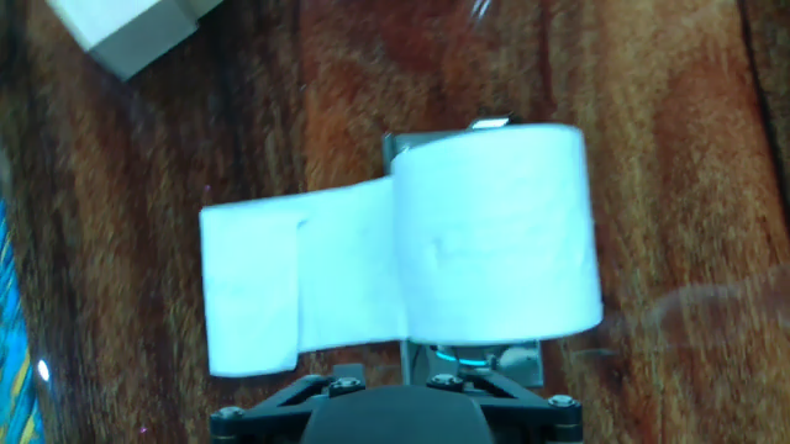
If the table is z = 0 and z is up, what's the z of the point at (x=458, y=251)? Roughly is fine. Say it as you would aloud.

Eleven centimetres.

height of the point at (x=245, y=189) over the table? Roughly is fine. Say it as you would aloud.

Zero centimetres.

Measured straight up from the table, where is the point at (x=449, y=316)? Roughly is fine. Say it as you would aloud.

Ten centimetres.

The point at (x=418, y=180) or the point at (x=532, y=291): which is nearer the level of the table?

The point at (x=418, y=180).

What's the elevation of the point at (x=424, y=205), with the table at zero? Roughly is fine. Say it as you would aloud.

Ten centimetres.

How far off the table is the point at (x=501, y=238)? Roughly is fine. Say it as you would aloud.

Twelve centimetres.

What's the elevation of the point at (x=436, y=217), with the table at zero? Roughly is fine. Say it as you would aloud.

Ten centimetres.

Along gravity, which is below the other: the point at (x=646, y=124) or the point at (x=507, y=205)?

The point at (x=646, y=124).

